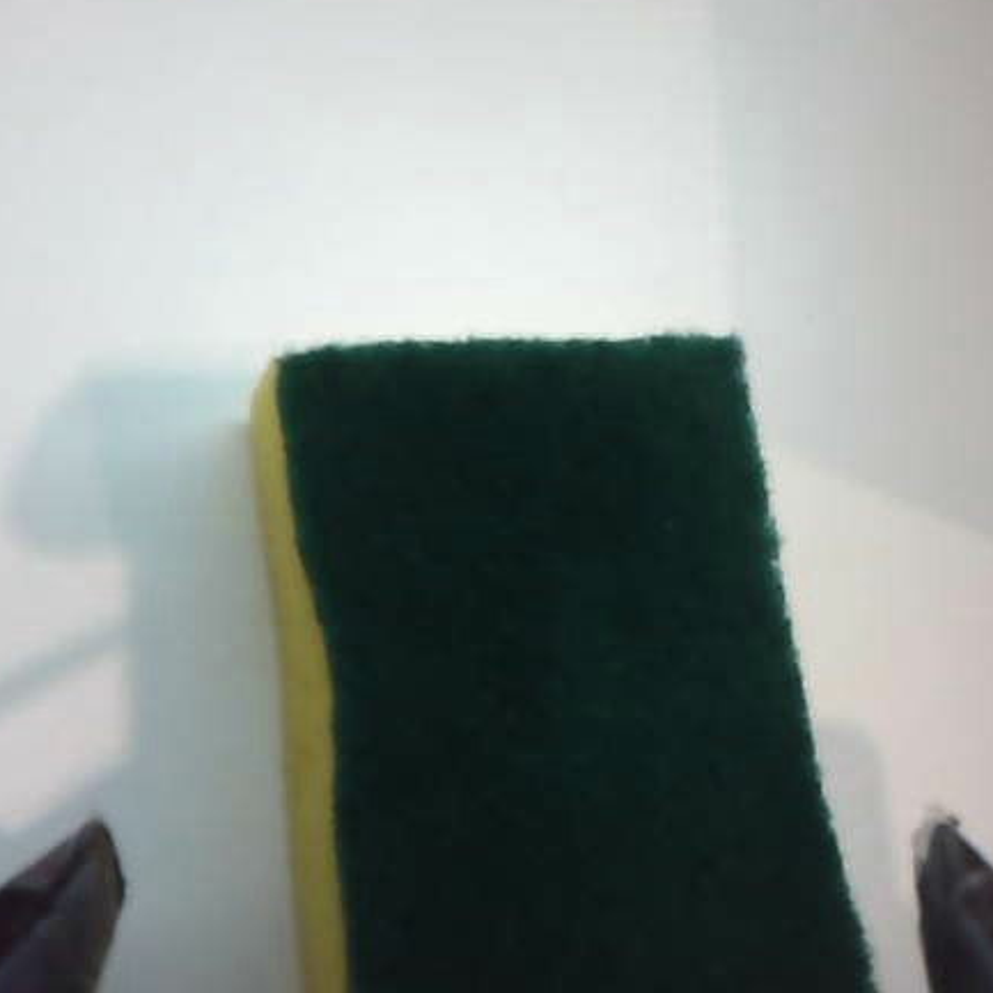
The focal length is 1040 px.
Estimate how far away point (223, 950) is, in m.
0.133
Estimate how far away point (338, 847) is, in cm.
11.7
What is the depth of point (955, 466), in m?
0.209
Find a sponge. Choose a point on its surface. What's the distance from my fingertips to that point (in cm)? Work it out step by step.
Where the fingertips would meet: at (516, 862), depth ~ 9.5 cm
Sponge: at (556, 787), depth ~ 12.9 cm
Forward = object depth - fingertip depth = 12.9 - 9.5 = 3.4 cm
Right of the fingertips ~ 0.2 cm
Down from the fingertips ~ 0.5 cm
Total distance = sqrt(forward**2 + right**2 + down**2) = sqrt(3.4**2 + 0.2**2 + 0.5**2) = 3.4 cm
